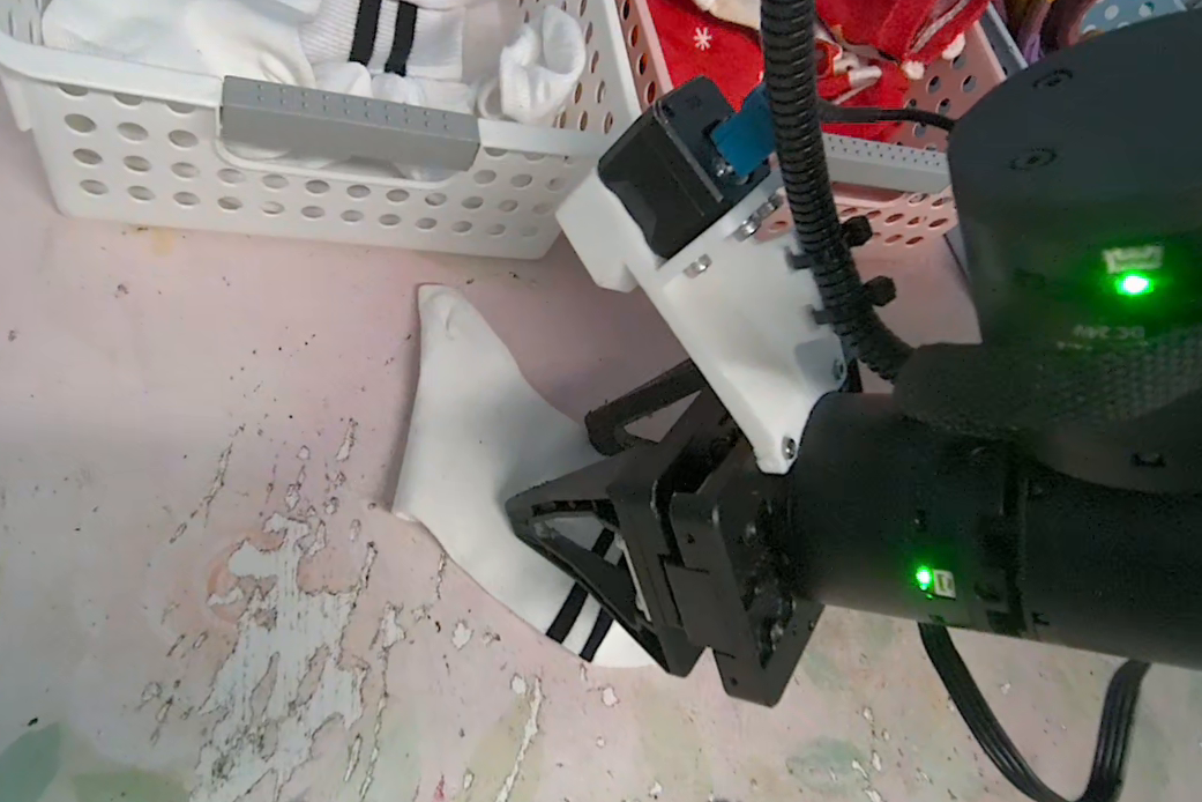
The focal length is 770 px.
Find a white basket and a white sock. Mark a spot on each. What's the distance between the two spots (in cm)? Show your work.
White basket: at (126, 123), depth ≈ 24.4 cm
White sock: at (495, 440), depth ≈ 30.3 cm
Difference across the image ≈ 15.1 cm
Depth difference = 30.3 - 24.4 = 5.9 cm
Total distance = √(difference across the image² + depth difference²) = √(15.1² + 5.9²) = 16.2 cm
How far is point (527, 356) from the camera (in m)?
0.326
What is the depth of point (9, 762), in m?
0.214
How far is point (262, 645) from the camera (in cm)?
24.7
